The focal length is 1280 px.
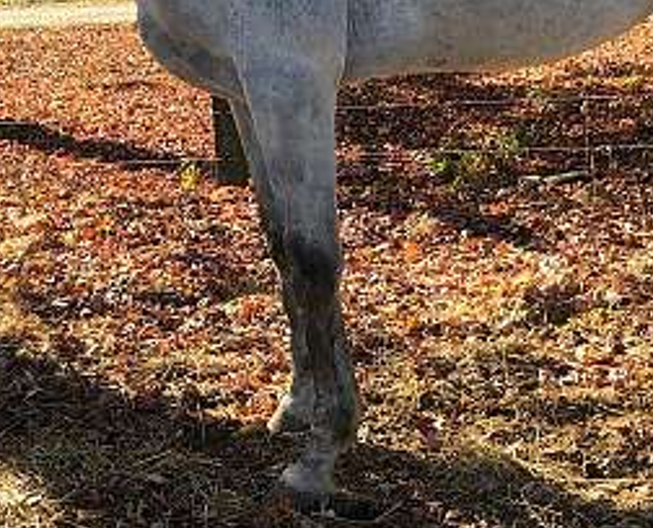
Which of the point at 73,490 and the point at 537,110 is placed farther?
the point at 537,110

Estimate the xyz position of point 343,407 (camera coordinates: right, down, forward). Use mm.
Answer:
(51, 446, 4107)

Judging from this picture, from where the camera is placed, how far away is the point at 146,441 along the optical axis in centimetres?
453

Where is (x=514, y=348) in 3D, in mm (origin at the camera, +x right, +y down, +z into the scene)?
(748, 330, 5223)

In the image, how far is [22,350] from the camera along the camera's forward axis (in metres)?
5.45

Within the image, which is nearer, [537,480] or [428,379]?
[537,480]

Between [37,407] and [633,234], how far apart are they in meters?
3.41

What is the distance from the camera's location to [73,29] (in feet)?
52.2

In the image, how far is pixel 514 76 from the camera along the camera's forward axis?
11567mm

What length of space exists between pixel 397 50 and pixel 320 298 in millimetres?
799

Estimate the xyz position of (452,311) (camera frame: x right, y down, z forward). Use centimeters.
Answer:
(55, 20, 568)

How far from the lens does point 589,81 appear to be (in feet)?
35.6

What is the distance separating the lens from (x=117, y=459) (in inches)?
173

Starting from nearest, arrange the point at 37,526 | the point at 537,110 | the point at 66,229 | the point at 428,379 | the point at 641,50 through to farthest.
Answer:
the point at 37,526 → the point at 428,379 → the point at 66,229 → the point at 537,110 → the point at 641,50

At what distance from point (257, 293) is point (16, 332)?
1125mm

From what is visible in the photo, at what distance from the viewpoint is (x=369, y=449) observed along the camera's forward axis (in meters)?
4.45

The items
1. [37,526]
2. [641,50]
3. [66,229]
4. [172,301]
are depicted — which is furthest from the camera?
[641,50]

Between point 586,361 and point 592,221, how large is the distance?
208cm

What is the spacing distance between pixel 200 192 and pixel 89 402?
321 cm

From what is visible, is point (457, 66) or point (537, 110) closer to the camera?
point (457, 66)

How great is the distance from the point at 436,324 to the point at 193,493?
5.56ft

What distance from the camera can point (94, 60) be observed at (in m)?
13.6

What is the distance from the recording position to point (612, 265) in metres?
6.29
